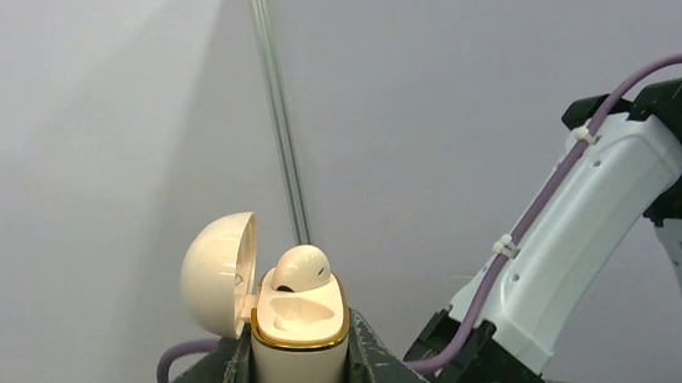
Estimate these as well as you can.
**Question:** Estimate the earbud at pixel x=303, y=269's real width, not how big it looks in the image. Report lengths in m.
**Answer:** 0.015 m.

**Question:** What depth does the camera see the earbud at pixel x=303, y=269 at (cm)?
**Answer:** 13.1 cm.

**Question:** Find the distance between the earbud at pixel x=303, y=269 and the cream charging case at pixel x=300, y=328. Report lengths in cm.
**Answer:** 2.0 cm.

